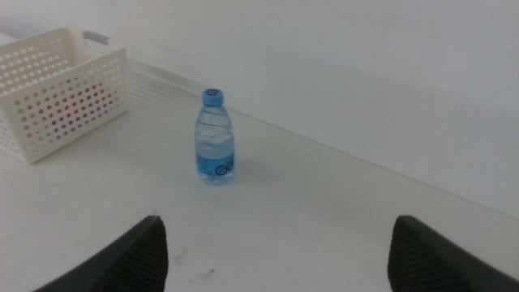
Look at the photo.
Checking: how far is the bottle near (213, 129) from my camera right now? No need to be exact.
56cm
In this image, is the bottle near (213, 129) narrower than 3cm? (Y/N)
N
